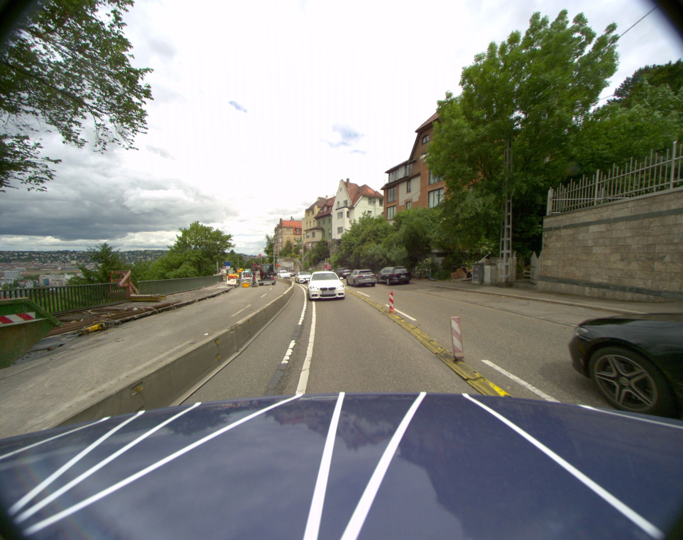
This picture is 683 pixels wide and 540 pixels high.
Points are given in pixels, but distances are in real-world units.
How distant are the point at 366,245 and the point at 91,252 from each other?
34.3 metres

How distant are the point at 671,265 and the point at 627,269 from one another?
1073 millimetres

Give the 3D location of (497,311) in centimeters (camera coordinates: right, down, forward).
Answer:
(525, 132, 816)

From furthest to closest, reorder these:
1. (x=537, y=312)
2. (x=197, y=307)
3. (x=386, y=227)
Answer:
(x=386, y=227) > (x=197, y=307) > (x=537, y=312)

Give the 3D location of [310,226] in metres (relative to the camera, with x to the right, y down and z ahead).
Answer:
(-10.21, -14.27, 75.09)

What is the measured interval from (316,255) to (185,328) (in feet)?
169

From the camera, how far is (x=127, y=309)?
11.0 meters

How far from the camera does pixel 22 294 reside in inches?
303

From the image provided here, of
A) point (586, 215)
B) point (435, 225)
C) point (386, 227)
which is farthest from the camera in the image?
point (386, 227)

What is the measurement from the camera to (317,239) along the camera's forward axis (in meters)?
67.0

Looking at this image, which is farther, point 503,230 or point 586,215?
point 503,230

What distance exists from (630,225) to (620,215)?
474mm

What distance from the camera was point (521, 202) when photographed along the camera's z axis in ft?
40.7

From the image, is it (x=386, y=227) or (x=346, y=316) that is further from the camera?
(x=386, y=227)

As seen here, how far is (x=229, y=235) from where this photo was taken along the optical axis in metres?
37.5

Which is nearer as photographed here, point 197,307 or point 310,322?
point 310,322

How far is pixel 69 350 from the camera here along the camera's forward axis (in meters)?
5.72

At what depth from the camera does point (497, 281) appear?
13.5 metres

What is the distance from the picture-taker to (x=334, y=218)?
62.5 m

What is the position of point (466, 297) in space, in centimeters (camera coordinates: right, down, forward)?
(598, 119, 1162)

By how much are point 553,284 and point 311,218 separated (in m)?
69.1

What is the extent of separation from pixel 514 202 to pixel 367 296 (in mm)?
9113

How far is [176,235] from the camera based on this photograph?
1345 inches
